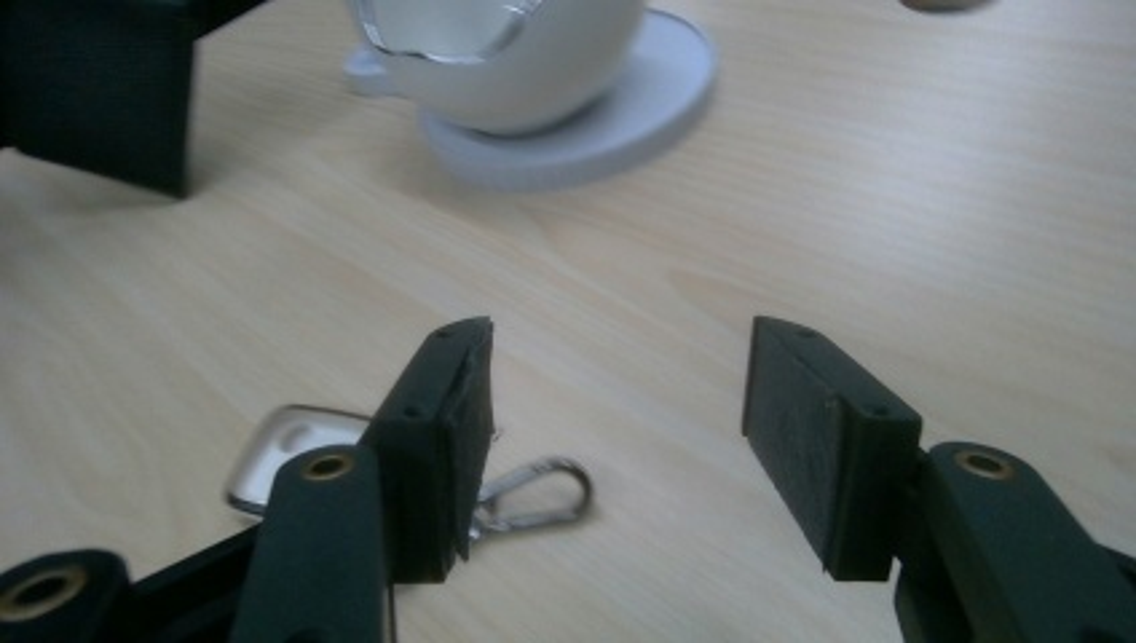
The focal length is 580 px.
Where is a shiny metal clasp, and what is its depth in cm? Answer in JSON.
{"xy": [491, 523], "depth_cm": 18.1}
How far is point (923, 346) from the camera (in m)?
0.187
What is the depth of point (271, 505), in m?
0.061
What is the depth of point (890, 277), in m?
0.208
